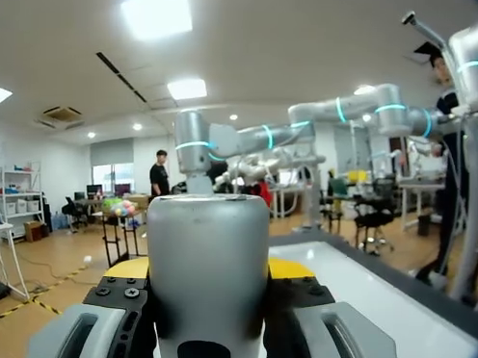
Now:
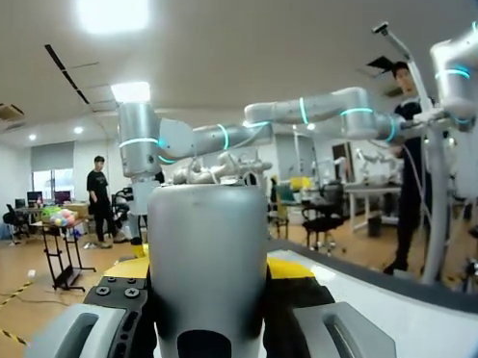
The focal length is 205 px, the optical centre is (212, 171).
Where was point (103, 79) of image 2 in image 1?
[158, 79]
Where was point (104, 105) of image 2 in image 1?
[162, 103]
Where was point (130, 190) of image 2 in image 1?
[184, 184]
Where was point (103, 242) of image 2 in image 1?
hidden
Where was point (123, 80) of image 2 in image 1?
[178, 79]
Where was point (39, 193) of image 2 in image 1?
[99, 186]
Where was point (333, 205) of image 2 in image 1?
[385, 200]
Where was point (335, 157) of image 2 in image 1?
[391, 149]
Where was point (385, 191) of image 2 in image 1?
[437, 187]
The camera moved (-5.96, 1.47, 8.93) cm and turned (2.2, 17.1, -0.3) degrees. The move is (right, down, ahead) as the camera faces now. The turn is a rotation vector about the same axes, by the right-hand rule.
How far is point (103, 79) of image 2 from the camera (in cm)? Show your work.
Match in image 1: (158, 79)
Lens distortion: too large to triangulate
Depth by eye ≈ 243.2 cm
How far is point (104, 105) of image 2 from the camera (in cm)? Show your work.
Match in image 1: (162, 103)
Lens distortion: too large to triangulate
Depth by eye ≈ 325.4 cm
